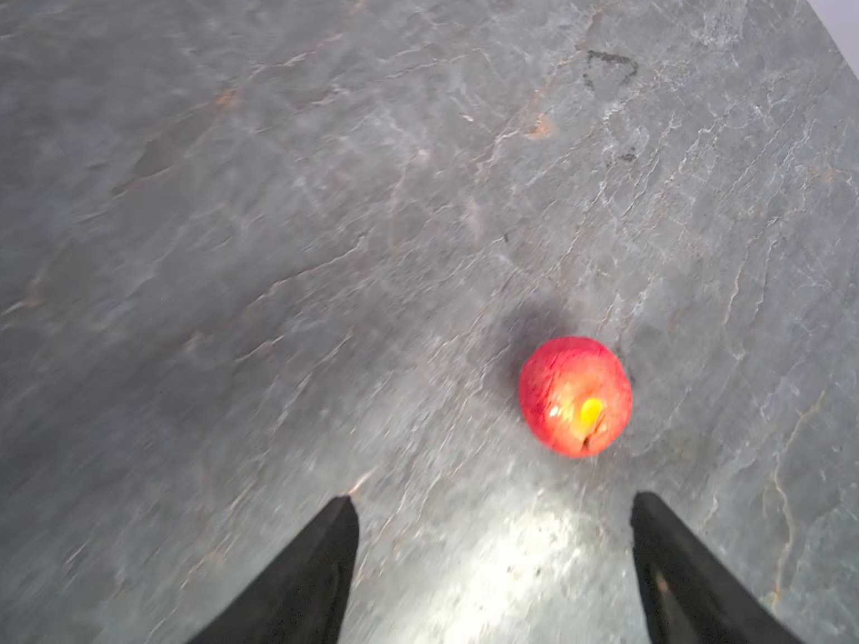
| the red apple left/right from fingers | right: 0.043 m |
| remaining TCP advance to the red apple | 0.076 m |
